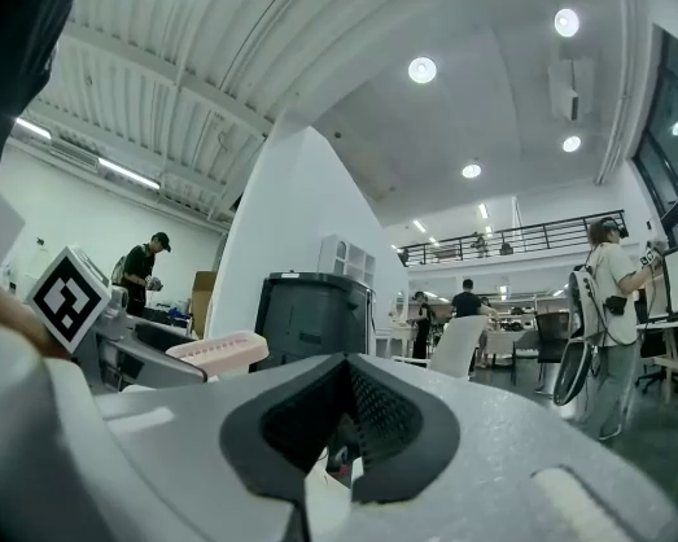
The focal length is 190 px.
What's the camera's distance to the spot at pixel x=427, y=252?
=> Roughly 6.25 m.
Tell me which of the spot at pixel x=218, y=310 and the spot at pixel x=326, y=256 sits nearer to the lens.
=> I'd say the spot at pixel x=218, y=310.
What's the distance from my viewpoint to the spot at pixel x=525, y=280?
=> Its depth is about 4.28 m.
